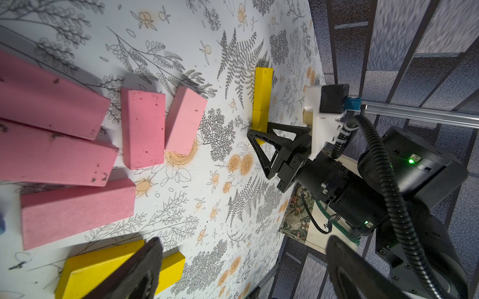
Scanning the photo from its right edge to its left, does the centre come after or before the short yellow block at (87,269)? Before.
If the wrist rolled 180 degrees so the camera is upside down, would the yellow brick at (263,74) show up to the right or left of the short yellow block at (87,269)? Left.
